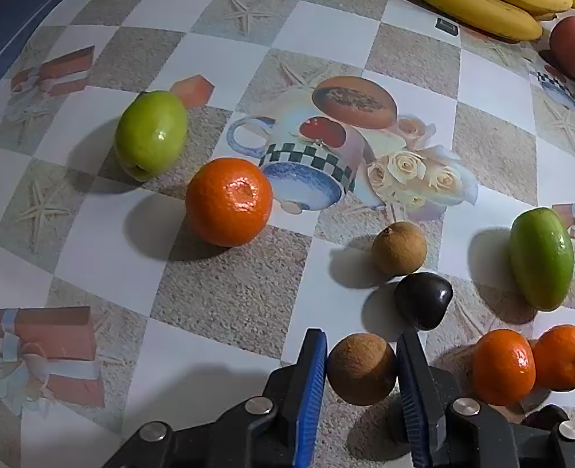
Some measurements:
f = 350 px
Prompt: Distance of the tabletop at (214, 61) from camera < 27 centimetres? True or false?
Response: True

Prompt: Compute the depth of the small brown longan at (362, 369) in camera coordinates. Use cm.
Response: 10.6 centimetres

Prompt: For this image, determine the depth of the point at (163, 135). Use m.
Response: 0.162 metres

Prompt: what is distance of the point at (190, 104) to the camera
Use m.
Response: 0.204 metres

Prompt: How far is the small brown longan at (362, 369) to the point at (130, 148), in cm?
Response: 14.1 centimetres

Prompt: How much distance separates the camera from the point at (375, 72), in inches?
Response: 8.4 inches

